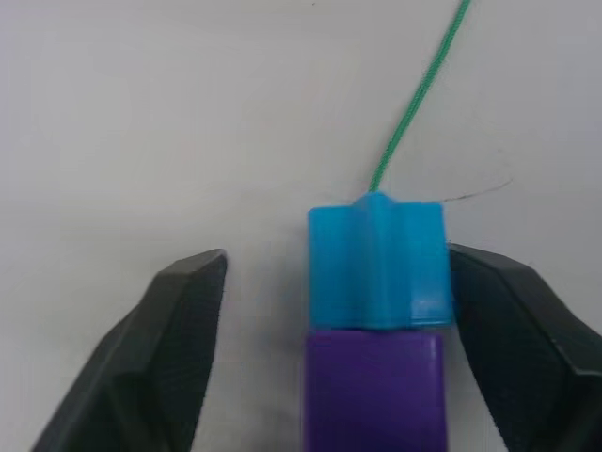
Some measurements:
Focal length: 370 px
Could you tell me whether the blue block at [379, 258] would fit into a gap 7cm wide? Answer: yes
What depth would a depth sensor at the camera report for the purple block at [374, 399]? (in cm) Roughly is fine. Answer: 7cm
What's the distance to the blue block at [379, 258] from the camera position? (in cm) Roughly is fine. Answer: 8cm
